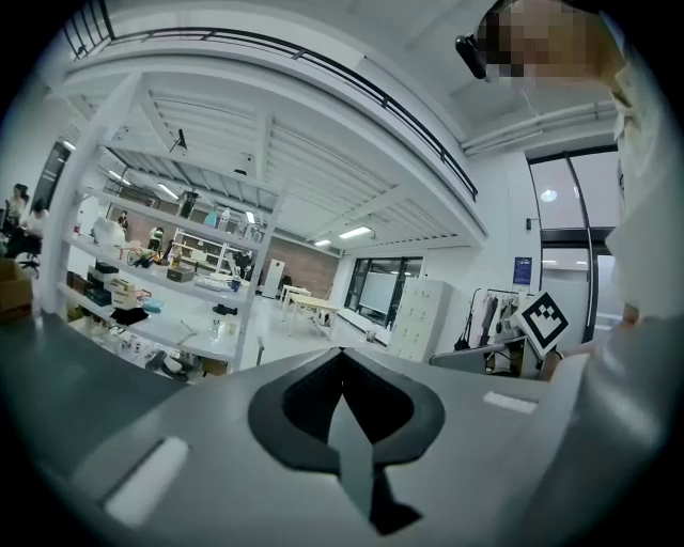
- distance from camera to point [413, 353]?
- roughly 276.9cm
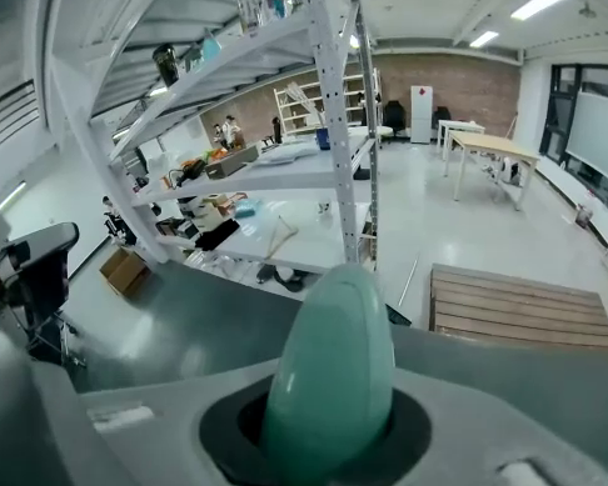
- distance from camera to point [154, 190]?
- roughly 113.9cm
